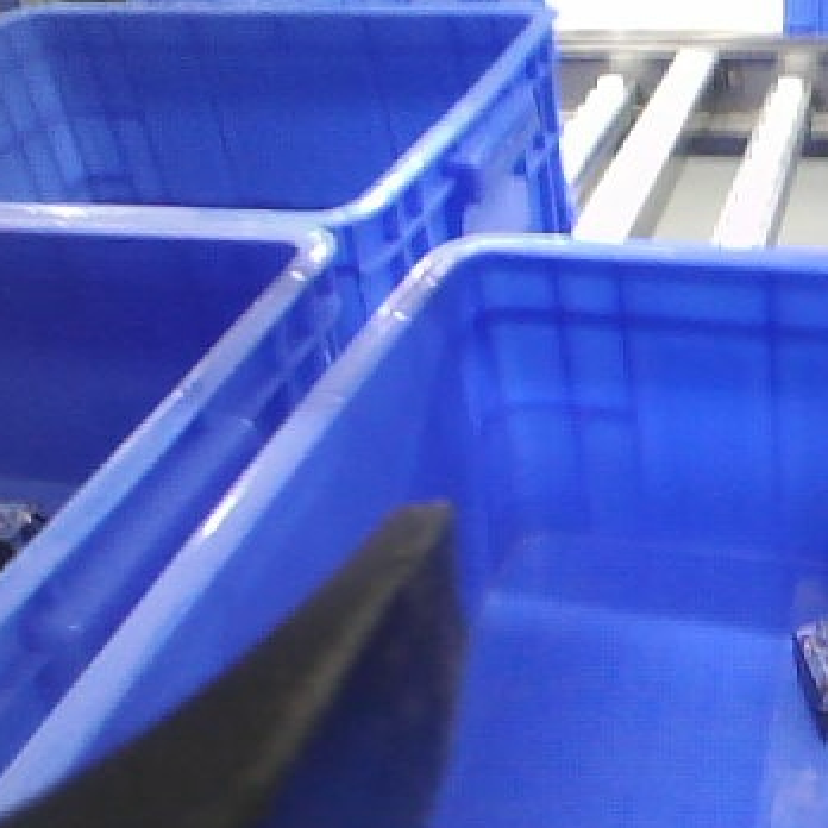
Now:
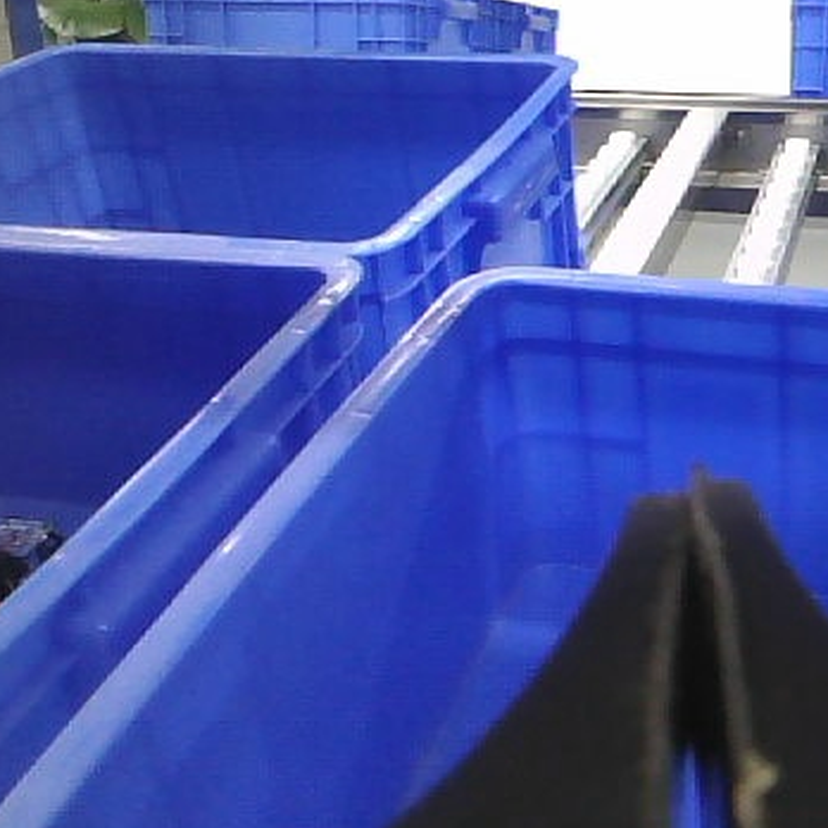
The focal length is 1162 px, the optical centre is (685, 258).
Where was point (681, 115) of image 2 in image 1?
[671, 56]
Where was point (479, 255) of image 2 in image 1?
[460, 218]
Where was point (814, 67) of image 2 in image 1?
[807, 1]
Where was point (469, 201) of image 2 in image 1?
[448, 162]
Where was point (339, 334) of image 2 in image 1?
[314, 308]
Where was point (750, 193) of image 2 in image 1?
[743, 136]
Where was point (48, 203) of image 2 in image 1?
[26, 173]
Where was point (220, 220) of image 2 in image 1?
[202, 181]
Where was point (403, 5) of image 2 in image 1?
out of view
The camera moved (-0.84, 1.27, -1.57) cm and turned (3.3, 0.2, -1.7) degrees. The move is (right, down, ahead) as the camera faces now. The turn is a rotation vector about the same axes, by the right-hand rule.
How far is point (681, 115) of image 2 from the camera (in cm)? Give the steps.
In image 1: (671, 56)
Lens distortion: small
Without the rotation = (671, 56) rotated by (-3.3, -0.2, 1.7) degrees = (672, 124)
Shift in x = 672 - 681 = -9 px, too small to triangulate
Estimated depth: about 106.4 cm
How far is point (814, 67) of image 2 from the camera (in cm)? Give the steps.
In image 1: (807, 1)
Lens distortion: small
Without the rotation = (807, 1) rotated by (-3.3, -0.2, 1.7) degrees = (808, 74)
Shift in y = 74 - 67 = 7 px, too small to triangulate
Estimated depth: about 132.3 cm
